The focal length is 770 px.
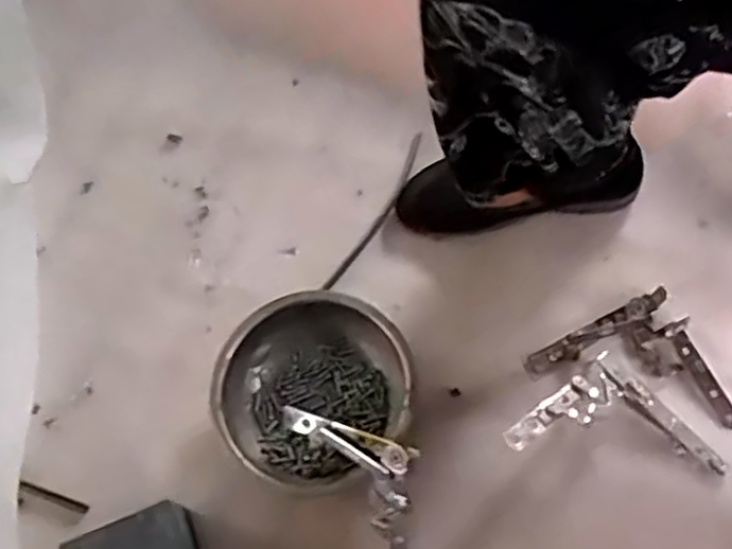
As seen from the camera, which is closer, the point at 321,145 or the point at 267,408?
the point at 267,408

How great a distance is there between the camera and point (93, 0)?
100.8 centimetres

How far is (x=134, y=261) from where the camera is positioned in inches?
33.12

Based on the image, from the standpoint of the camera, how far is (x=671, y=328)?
742 millimetres

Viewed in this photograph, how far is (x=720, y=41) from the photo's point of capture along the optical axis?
1.464ft

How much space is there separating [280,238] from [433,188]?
175mm

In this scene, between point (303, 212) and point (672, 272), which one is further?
point (303, 212)

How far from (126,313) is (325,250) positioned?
0.22 meters

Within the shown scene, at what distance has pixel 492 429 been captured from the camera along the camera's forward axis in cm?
70.5

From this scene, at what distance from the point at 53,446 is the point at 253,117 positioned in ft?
1.44

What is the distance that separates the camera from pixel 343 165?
889mm

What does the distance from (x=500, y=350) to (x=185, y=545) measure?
0.34 meters

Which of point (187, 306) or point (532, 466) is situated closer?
point (532, 466)

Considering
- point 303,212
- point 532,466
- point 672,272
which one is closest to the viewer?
point 532,466

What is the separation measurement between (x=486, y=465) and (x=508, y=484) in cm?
2.5

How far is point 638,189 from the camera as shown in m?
0.81

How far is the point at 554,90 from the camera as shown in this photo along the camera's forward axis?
0.47m

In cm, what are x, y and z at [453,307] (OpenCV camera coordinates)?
(8.9, 3.4, 78.3)

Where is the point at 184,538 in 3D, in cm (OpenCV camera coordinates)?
(-15.6, 22.8, 66.2)

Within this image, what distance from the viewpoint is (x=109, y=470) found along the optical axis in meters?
0.73

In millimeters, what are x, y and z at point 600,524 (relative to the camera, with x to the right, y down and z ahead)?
(207, 220, 677)

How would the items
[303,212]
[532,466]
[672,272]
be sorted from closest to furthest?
[532,466] → [672,272] → [303,212]

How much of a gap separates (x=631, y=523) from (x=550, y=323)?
19.8 centimetres
